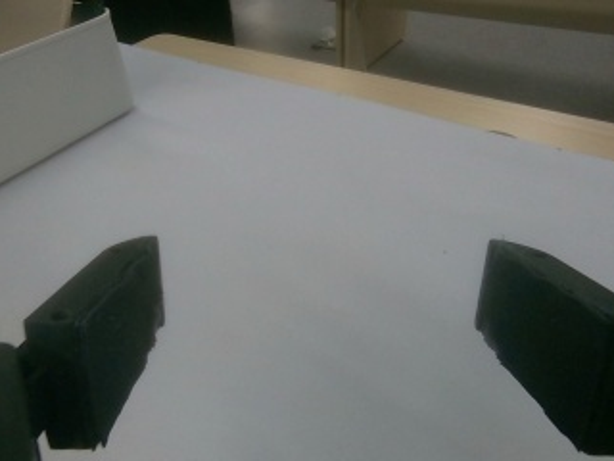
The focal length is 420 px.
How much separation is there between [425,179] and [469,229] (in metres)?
0.057

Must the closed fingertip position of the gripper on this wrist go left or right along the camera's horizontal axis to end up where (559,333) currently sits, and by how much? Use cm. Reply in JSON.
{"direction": "right", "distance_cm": 4.4}

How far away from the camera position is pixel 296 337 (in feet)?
0.752

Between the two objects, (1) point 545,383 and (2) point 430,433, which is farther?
(2) point 430,433

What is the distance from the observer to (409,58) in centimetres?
211.9

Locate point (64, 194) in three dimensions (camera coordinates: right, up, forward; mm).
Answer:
(-200, 29, 331)

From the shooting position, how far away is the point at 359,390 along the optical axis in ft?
0.675

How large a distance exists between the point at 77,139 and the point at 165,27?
1.097 m

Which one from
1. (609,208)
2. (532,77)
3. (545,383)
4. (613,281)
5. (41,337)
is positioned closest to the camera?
(41,337)

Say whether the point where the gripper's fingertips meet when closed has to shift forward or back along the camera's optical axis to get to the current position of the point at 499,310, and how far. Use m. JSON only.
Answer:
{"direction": "back", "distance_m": 0.019}

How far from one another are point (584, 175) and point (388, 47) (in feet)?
6.992

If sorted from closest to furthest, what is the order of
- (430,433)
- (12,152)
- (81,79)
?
1. (430,433)
2. (12,152)
3. (81,79)

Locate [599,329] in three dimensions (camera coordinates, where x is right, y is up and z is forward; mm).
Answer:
(47, -16, 70)

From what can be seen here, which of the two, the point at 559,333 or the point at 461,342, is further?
the point at 461,342

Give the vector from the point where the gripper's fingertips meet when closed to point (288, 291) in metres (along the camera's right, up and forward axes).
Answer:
(-0.013, -0.030, 0.139)

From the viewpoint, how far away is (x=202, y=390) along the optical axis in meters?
0.209

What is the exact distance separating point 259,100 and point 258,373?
29.4cm

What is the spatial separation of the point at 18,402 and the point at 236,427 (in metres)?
0.162

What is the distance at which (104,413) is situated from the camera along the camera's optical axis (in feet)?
0.220

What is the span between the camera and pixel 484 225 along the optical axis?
0.922 ft

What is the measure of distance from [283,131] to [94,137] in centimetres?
18.3

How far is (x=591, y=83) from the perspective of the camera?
1806 mm

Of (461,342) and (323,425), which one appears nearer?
(323,425)

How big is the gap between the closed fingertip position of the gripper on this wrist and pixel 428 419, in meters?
0.125

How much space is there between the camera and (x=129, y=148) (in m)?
0.373

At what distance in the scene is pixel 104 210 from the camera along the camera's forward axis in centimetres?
31.4

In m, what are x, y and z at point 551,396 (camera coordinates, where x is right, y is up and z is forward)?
(0.046, -0.031, 0.081)
